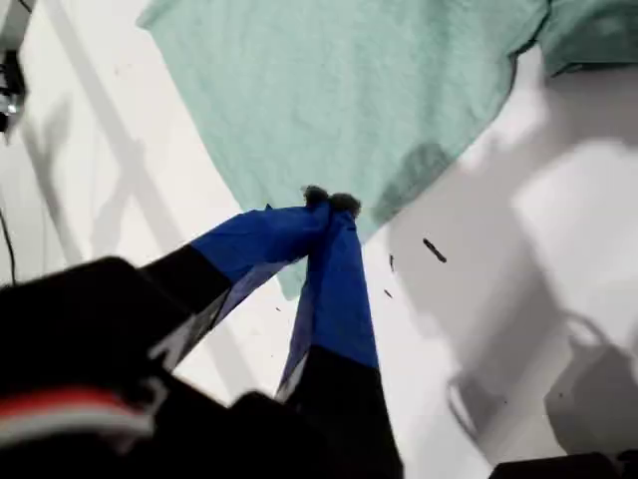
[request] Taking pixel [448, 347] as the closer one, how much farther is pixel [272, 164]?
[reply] 2.1in
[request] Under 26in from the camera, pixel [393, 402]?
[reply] Yes
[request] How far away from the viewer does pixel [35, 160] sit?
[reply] 19.2in
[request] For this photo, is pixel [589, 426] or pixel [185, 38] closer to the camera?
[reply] Pixel [589, 426]
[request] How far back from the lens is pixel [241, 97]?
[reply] 12.6in
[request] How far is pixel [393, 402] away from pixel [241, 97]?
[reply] 8.3in
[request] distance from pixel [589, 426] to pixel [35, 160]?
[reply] 20.0in
